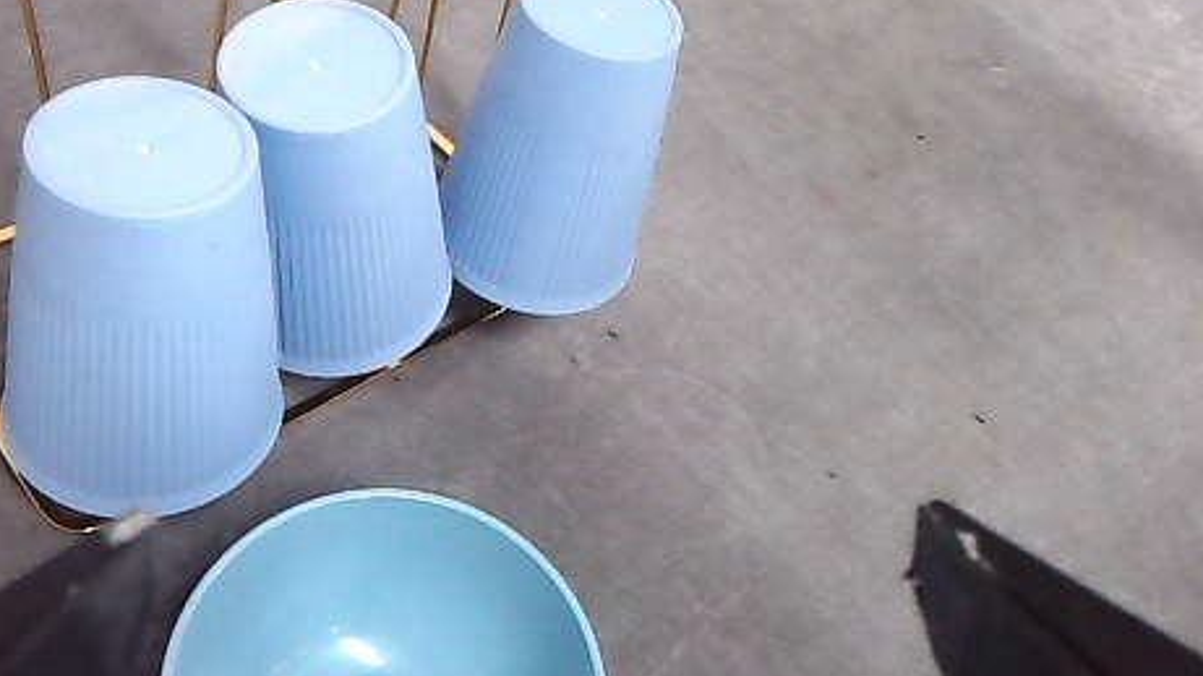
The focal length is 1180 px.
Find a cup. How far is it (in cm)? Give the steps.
Location: (142, 403)
Edge pixels: (143, 76), (143, 507)
Size in the image = 507 - 76 = 431 px
Actual size ~ 12.4 cm
Depth = focal length * actual size / size in the image = 1180 * 12.4 / 431 = 33.9 cm
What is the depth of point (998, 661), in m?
0.101
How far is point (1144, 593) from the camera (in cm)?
47.9
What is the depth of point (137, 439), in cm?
32.9
